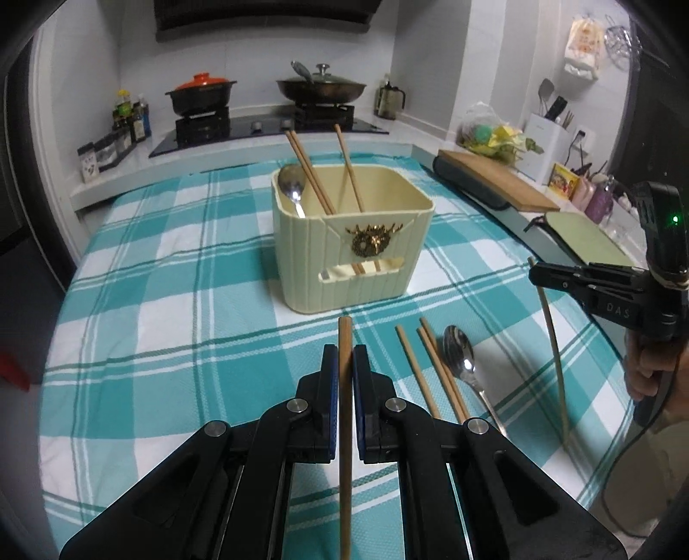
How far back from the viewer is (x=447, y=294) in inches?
13.47

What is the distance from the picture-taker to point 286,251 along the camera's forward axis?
24.4 centimetres

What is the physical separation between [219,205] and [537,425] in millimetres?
597

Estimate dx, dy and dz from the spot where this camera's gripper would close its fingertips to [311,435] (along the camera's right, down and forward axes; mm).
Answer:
(-9, 10, -60)

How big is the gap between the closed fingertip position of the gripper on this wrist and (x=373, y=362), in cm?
14.1

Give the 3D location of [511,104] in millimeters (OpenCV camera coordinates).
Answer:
(635, -678, 668)

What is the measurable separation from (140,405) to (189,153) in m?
0.606

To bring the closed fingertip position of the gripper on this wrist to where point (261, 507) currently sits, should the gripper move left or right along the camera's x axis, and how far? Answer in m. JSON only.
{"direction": "left", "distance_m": 0.017}

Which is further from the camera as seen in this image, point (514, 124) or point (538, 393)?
point (514, 124)

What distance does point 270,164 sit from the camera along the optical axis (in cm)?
59.9

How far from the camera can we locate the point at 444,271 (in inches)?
14.82

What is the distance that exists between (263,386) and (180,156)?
1.994 feet

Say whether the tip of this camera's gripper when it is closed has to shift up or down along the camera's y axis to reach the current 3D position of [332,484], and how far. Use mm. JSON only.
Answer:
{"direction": "down", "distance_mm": 127}

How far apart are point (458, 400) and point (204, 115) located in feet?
3.286

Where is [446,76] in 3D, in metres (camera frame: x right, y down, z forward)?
(0.391, -0.783, 0.712)

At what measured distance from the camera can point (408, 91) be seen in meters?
0.936

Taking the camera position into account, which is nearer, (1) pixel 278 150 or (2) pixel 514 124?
(1) pixel 278 150

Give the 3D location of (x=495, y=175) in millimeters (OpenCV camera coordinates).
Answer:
(384, -277, 548)

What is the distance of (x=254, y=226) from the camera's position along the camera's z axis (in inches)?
16.06

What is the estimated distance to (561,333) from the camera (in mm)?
303

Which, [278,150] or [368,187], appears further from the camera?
[278,150]

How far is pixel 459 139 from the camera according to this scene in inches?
32.88

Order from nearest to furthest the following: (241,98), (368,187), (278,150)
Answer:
(368,187), (278,150), (241,98)

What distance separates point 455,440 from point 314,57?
1316 millimetres

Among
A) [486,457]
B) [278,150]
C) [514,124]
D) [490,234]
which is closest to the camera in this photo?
[486,457]

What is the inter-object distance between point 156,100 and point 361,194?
1092mm

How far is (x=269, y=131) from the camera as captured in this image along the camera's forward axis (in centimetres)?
67.5
